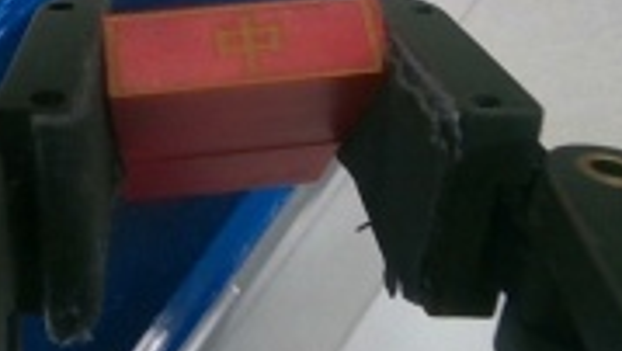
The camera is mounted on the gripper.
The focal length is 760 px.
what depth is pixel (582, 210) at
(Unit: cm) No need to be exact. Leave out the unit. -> 7
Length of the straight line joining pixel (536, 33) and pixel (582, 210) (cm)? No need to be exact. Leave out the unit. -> 16
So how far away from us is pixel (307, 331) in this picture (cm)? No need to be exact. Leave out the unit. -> 17
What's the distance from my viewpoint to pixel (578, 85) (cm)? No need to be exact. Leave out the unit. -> 22
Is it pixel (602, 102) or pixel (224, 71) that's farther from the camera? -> pixel (602, 102)
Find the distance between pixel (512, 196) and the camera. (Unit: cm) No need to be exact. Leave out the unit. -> 8
